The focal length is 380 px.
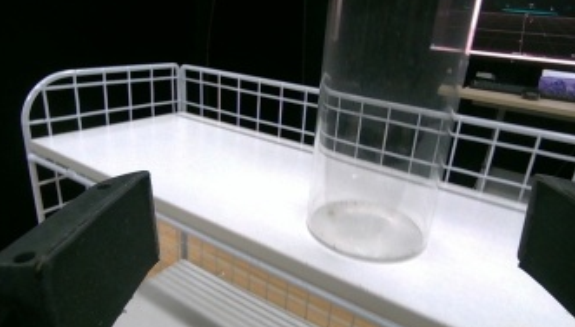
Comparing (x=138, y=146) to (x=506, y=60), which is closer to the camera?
(x=138, y=146)

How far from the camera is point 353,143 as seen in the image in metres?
0.168

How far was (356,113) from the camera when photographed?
0.536 ft

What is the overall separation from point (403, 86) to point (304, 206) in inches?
3.99

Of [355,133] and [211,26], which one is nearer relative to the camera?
[355,133]

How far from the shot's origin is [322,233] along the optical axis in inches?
7.37

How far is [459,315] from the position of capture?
0.150 m

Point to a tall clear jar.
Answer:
[383, 124]

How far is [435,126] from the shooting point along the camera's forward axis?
0.159 meters

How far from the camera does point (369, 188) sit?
0.170 metres

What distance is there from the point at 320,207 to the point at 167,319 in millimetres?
278

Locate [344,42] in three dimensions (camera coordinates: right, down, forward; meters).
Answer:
(0.024, -0.051, 0.159)

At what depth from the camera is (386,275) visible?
6.69 inches

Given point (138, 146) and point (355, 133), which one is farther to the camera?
point (138, 146)

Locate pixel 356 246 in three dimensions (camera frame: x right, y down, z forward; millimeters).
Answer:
(33, 39, 177)

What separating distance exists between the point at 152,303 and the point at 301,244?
0.289m

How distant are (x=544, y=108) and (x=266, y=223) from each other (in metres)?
1.322

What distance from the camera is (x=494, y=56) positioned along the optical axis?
158.4 cm
